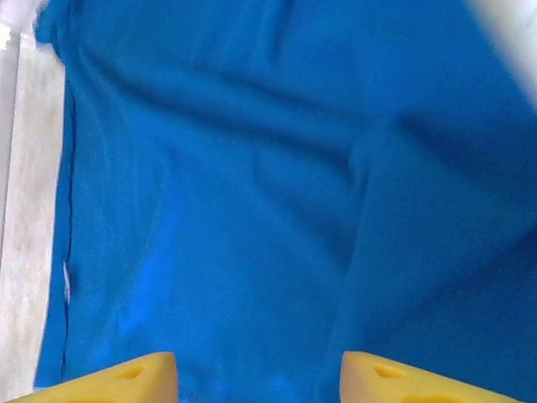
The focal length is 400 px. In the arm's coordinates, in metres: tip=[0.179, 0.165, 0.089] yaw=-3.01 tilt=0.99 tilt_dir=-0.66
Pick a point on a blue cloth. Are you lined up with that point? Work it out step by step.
Blue cloth: pixel (311, 173)
Where the gripper would land if it went straight down: (396, 347)
Offset right in the image ≈ -0.035 m
Offset up in the image ≈ 0.072 m
Image right, in the arm's axes = (cos(yaw), sin(yaw)) = (cos(-3.01), sin(-3.01)) = (-0.991, -0.131)
Image up, in the arm's axes = (-sin(yaw), cos(yaw)) = (0.131, -0.991)
Move = offset right × image right + offset up × image up = -0.035 × (-0.991, -0.131) + 0.072 × (0.131, -0.991) = (0.044, -0.067) m
New position = tip + move = (0.179, 0.165) + (0.044, -0.067) = (0.223, 0.098) m
Distance to move = √(0.044² + (-0.067)²) = 0.080 m
Lined up (within 0.02 m)? 0.080 ≥ 0.02, so no
